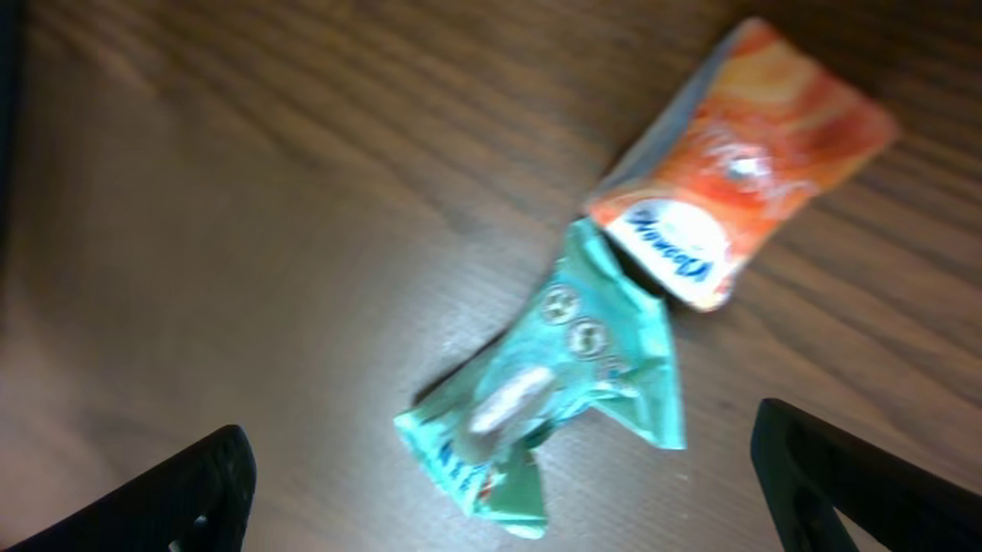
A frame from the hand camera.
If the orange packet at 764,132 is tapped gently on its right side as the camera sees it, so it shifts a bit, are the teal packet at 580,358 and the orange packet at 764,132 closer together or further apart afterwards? closer together
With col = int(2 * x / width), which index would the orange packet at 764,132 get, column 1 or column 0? column 1
